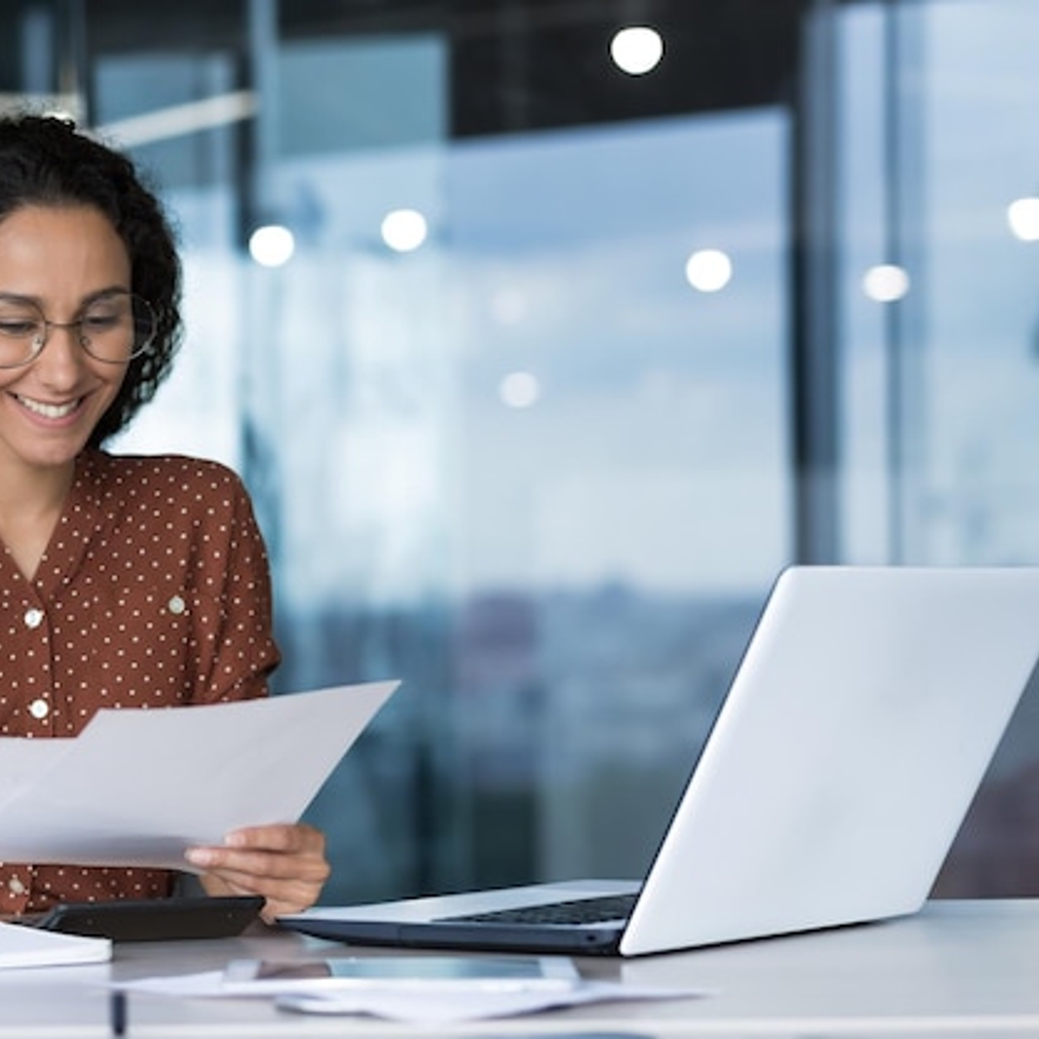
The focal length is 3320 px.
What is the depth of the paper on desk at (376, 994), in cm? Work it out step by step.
Edge pixels: (124, 983), (694, 998)
Physical span parallel to the image plane ≈ 30.0 cm
Span in the image = √((694 - 124)² + (998 - 983)²) = 570 px
Depth = focal length × physical span / span in the image = 3320 × 30.0 / 570 = 174.7 cm
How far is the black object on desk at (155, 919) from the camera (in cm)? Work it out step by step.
Edge pixels: (17, 923), (260, 911)
Physical span parallel to the image plane ≈ 14.8 cm
Span in the image = √((260 - 17)² + (923 - 911)²) = 243 px
Depth = focal length × physical span / span in the image = 3320 × 14.8 / 243 = 202.2 cm
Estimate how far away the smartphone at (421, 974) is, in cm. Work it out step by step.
Edge pixels: (221, 974), (577, 970)
Physical span parallel to the image plane ≈ 19.4 cm
Span in the image = √((577 - 221)² + (974 - 970)²) = 356 px
Depth = focal length × physical span / span in the image = 3320 × 19.4 / 356 = 180.9 cm
